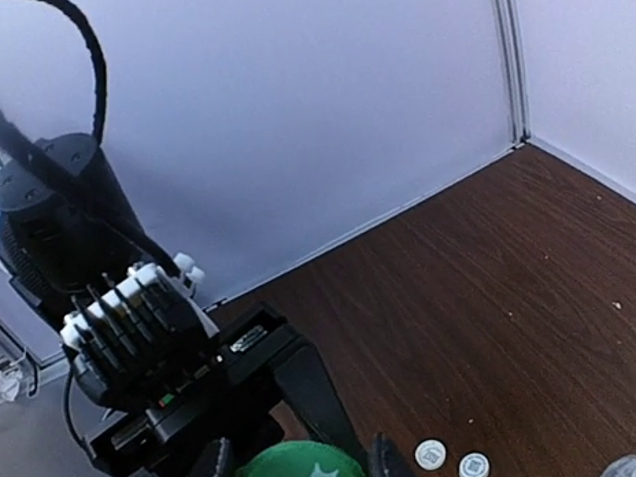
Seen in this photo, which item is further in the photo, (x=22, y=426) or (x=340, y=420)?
(x=22, y=426)

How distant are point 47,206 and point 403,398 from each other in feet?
1.464

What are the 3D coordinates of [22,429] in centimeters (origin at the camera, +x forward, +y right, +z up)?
(60.6, -47.2, -31.8)

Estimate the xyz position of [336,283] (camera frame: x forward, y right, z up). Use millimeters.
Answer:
(682, 27, -65)

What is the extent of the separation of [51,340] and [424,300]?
61.0cm

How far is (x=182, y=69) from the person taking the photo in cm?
56.6

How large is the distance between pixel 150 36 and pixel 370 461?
1.893ft

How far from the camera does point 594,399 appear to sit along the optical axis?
0.423m

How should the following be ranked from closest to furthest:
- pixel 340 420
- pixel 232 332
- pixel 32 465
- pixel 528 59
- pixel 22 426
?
pixel 340 420, pixel 232 332, pixel 32 465, pixel 22 426, pixel 528 59

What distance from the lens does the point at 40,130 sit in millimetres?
525

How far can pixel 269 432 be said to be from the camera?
19.5 cm

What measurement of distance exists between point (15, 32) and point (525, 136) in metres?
0.873

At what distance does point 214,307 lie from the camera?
2.453 feet

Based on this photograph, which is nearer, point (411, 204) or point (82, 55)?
point (82, 55)

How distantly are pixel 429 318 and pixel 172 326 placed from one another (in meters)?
0.513

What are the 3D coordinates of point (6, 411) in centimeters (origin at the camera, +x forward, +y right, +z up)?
(64.6, -53.6, -31.1)

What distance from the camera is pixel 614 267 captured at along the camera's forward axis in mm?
535

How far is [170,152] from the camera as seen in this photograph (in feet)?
2.014

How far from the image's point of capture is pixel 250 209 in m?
0.704

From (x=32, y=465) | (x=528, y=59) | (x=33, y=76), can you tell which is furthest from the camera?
(x=528, y=59)

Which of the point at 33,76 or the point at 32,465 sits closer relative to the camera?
the point at 33,76

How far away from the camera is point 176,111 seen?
0.589m

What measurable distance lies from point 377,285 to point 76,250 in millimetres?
512
